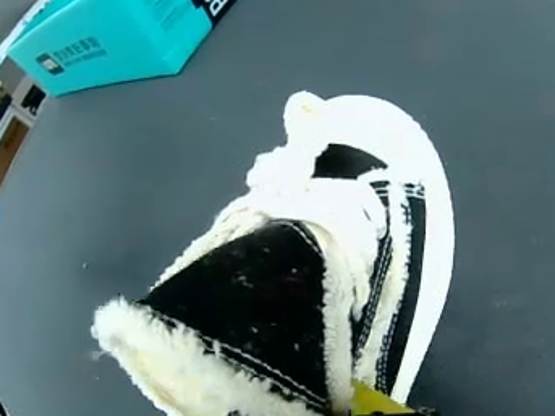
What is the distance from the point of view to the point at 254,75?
0.32 metres

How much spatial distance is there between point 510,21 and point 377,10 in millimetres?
142

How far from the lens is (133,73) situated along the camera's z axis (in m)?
0.38

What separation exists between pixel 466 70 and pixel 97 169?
1.255 ft

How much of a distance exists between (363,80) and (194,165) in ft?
0.53

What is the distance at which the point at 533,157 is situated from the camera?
19.2cm

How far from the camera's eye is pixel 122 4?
26.6 cm

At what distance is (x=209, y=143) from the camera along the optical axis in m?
0.29

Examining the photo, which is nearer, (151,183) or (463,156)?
(463,156)

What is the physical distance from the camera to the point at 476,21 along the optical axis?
0.26 meters

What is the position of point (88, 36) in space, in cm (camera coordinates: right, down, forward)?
(-23.1, -20.7, 32.2)

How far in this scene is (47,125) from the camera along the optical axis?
1.548 feet

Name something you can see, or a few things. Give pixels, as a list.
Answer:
- fleecy tongue [256, 305]

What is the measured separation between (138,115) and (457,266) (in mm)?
351

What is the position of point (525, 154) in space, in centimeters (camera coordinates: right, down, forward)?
(17.4, -4.4, 19.5)

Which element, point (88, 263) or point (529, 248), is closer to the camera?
point (529, 248)

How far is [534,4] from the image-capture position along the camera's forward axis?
0.831 ft

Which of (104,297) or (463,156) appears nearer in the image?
(463,156)
